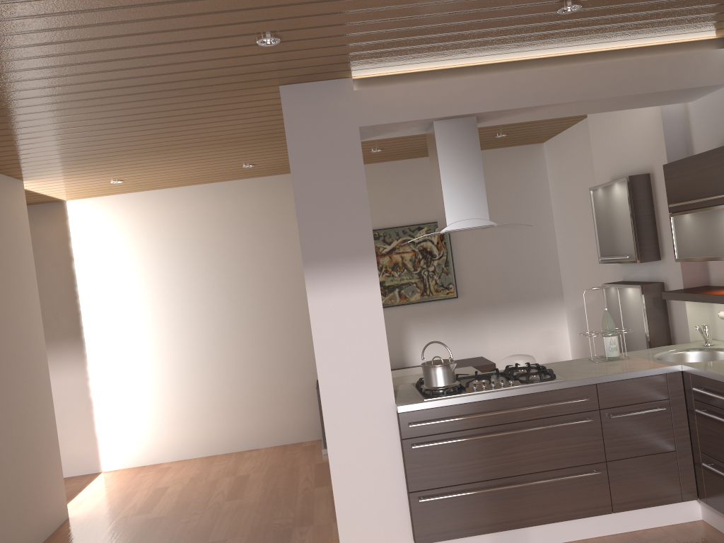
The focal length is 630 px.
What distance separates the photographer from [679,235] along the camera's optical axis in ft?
12.3

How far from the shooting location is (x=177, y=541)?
423cm

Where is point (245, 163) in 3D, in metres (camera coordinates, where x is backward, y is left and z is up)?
(-5.48, 1.02, 0.94)

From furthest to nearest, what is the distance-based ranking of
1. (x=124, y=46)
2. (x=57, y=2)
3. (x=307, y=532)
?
(x=307, y=532) > (x=124, y=46) > (x=57, y=2)

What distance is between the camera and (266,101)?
3658 mm

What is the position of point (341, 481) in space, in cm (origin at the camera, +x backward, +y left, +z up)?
(-341, 11, -114)

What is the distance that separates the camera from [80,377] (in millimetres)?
6182

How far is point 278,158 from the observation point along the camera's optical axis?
17.9 ft

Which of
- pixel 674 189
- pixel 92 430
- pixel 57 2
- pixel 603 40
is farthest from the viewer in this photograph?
pixel 92 430

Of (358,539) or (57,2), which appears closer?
(57,2)

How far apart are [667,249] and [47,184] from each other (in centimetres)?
482

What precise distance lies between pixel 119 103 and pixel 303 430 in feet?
13.0

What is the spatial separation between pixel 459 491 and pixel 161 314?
3.89 metres

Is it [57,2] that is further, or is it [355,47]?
[355,47]

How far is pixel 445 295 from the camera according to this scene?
21.0 ft

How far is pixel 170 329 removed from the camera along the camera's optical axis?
6.24 metres

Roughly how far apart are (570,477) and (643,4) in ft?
7.87

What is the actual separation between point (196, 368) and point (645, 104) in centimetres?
461

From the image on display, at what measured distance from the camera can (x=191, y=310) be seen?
625 centimetres

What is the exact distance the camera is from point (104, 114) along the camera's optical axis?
3.50 m

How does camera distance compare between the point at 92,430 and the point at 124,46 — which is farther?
the point at 92,430

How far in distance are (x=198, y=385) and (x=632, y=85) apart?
4.71 metres

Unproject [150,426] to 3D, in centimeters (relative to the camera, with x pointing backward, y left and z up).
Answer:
(-622, 210, -154)
